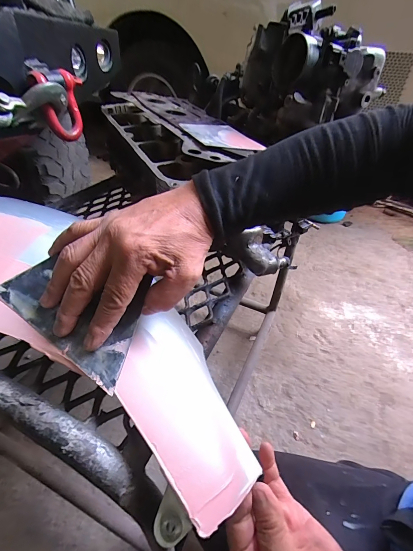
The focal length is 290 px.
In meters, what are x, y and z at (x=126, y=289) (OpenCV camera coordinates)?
(-0.060, 0.010, 0.220)

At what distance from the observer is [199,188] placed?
0.831 ft

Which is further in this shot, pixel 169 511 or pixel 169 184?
pixel 169 184

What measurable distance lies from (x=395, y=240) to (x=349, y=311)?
694 mm

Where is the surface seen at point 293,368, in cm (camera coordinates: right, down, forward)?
(25.4, 27.1, 85.5)

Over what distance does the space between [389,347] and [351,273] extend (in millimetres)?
409

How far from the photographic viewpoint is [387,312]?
1.076m

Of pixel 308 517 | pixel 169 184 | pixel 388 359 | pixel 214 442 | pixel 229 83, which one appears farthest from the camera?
pixel 388 359

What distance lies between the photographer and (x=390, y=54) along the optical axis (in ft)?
4.186

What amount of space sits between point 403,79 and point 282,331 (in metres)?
1.316

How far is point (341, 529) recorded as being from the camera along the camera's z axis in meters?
0.353

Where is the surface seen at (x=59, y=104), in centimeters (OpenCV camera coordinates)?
(-24.3, -28.3, 48.5)

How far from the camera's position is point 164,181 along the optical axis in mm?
347

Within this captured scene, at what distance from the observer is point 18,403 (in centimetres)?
22.4

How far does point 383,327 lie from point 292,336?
1.109 feet

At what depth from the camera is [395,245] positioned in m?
1.482

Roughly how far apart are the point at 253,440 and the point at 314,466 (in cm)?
28.5

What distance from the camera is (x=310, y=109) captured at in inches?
16.46

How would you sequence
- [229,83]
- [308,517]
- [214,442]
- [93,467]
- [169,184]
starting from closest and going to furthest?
[93,467] < [214,442] < [308,517] < [169,184] < [229,83]

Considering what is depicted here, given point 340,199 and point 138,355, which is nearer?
point 138,355

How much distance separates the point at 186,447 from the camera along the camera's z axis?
21.9cm

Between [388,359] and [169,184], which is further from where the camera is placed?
[388,359]

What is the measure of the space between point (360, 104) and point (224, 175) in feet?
1.111
